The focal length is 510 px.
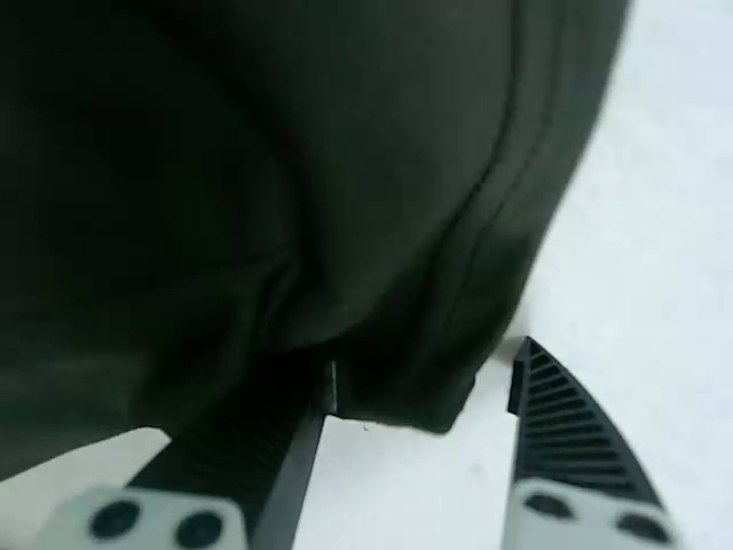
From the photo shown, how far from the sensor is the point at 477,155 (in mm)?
100

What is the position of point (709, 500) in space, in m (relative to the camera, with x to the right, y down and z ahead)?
(0.087, 0.059, 0.135)

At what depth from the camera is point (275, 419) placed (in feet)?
0.33

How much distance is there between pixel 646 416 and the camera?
0.410 ft

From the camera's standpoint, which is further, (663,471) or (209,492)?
(663,471)

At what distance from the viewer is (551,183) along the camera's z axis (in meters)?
0.10

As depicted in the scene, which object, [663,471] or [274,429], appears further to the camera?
[663,471]

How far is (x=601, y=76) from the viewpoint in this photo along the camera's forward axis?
0.303ft

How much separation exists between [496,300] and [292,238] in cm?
4.7

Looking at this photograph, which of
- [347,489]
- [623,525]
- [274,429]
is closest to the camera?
[623,525]

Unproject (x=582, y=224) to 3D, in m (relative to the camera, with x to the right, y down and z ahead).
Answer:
(0.042, -0.011, 0.106)

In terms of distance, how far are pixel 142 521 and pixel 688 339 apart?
0.11 meters

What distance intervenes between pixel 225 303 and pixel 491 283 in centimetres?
6.1

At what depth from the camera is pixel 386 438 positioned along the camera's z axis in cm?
13.5

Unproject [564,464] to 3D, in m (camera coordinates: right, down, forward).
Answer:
(0.031, 0.031, 0.086)

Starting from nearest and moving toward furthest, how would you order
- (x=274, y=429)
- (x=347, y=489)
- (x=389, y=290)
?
(x=274, y=429) < (x=389, y=290) < (x=347, y=489)

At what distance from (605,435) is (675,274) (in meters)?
0.04

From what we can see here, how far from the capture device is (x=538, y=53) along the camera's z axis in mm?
91

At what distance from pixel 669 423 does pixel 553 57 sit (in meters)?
0.09

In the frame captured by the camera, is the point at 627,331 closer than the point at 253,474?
No

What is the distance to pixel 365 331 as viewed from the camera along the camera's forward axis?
12.2 cm

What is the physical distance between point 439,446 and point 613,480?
5.9cm

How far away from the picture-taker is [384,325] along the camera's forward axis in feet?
0.40
